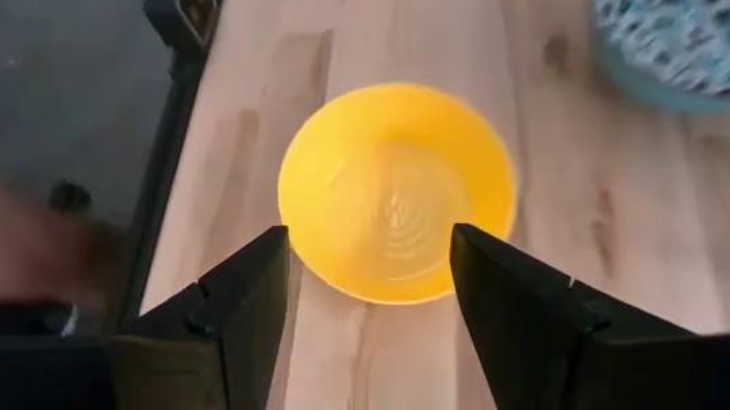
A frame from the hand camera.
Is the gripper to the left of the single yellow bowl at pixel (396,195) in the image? Yes.
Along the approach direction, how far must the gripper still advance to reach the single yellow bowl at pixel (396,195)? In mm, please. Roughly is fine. 148 millimetres.
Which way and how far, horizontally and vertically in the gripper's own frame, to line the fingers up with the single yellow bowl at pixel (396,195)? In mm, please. 28 millimetres to the right; 54 millimetres down.
